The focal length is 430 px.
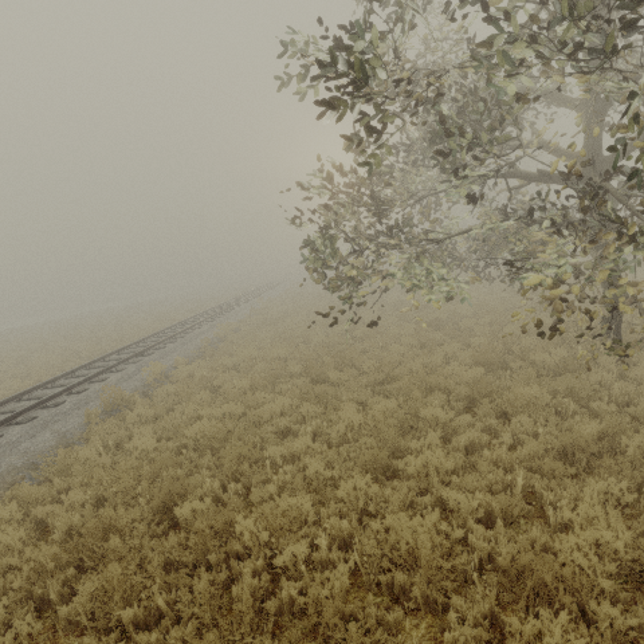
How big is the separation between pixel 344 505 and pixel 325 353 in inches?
325

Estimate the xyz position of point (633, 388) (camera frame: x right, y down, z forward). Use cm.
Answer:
(574, 124, 766)

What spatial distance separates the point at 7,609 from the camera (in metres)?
4.63

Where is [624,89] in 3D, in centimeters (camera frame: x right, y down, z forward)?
(331, -252, 477)

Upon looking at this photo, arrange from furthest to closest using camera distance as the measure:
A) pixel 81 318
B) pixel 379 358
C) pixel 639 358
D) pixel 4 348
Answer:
pixel 81 318 > pixel 4 348 > pixel 379 358 > pixel 639 358

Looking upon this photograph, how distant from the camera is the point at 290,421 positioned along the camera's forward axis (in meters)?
9.17

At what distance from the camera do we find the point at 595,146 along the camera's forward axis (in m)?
9.68

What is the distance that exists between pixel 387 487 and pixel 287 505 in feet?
4.70

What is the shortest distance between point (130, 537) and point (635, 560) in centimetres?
598

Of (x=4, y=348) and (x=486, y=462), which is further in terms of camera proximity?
(x=4, y=348)

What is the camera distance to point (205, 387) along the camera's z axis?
12711 mm

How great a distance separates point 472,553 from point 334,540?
1.66 metres

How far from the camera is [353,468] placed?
6703 millimetres

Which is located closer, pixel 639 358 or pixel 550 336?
pixel 550 336

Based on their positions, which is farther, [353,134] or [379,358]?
[379,358]

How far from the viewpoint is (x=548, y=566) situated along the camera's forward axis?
146 inches

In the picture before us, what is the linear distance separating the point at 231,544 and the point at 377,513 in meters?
1.93

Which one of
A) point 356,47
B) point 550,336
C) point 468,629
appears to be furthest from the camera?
point 550,336

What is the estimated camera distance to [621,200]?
705 cm

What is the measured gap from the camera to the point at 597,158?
31.9 feet

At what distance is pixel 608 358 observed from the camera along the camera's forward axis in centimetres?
934
